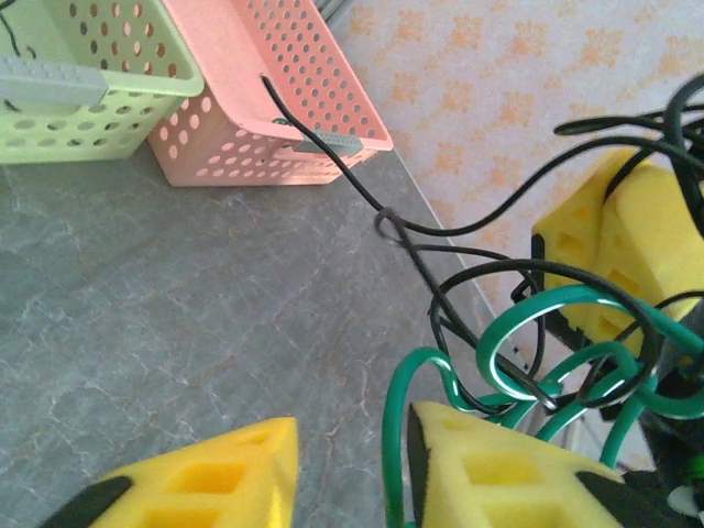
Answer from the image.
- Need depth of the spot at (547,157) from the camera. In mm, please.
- Looks like 629 mm.
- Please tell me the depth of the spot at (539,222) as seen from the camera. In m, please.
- Close to 0.141 m.
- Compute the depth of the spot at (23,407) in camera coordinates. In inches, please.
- Estimated at 7.3 in.
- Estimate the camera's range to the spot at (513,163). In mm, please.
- 655 mm from the camera.
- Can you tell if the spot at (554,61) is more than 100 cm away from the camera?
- No
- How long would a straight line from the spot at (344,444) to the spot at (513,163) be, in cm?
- ~51.7 cm
